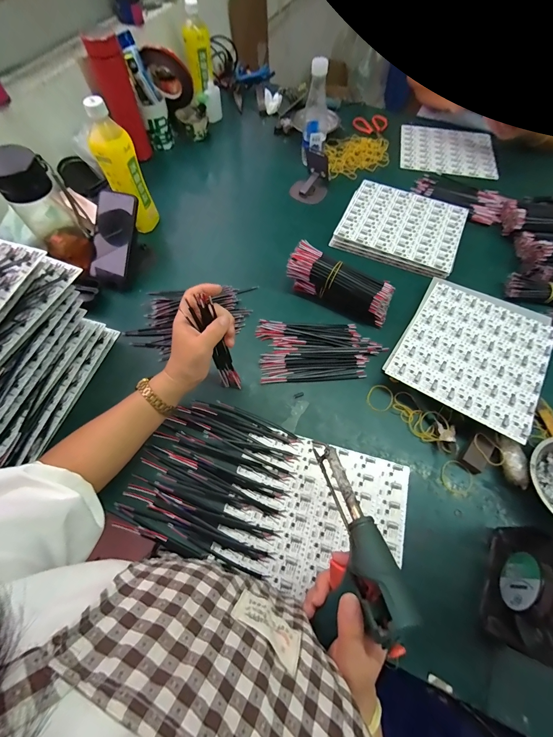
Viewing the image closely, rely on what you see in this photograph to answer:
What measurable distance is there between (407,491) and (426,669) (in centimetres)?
18.8

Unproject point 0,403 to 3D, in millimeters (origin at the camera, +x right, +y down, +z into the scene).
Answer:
(-348, 45, 380)

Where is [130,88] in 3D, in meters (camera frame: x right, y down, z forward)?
(-0.325, -0.624, 0.672)

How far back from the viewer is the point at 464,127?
86.5 cm

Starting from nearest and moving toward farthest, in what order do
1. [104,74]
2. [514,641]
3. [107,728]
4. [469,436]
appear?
1. [107,728]
2. [514,641]
3. [469,436]
4. [104,74]

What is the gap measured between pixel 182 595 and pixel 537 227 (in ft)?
2.876

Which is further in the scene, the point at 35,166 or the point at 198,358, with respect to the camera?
the point at 35,166

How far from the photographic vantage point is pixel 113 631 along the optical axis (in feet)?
0.633

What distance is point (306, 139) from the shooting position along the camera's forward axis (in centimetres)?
74.7

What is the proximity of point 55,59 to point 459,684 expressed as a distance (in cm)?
120.2

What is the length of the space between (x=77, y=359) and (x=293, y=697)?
1.602ft

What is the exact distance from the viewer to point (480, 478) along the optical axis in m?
0.445

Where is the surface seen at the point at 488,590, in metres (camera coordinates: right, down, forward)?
(0.262, 0.274, 0.373)

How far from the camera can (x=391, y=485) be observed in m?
0.429

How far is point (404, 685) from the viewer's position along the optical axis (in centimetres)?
71.6

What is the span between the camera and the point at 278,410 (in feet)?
1.576

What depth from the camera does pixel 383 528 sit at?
404 millimetres

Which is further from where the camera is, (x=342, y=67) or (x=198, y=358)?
(x=342, y=67)

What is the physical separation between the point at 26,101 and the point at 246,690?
914 millimetres

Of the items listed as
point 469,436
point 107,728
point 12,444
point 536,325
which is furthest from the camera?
point 536,325

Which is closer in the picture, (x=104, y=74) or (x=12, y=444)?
(x=12, y=444)

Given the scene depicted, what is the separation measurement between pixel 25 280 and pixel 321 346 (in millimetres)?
425

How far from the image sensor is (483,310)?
540 millimetres
